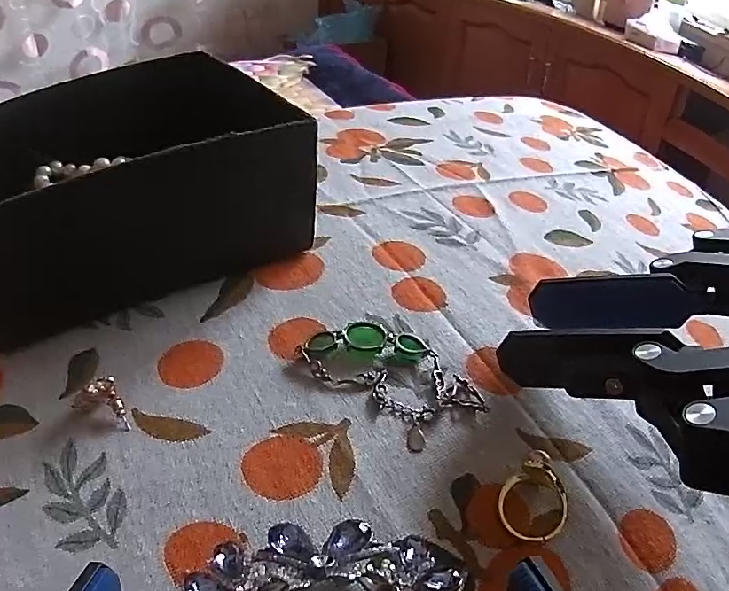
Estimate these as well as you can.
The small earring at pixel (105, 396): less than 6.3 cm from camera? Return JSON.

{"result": false}

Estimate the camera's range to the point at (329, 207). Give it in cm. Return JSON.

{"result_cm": 24.6}

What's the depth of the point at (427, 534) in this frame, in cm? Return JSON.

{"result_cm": 12.9}

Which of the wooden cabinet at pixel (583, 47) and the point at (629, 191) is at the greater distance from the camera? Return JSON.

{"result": "wooden cabinet at pixel (583, 47)"}

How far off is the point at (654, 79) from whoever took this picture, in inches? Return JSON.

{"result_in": 43.5}

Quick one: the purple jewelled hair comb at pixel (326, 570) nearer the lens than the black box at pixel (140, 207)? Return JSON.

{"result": true}

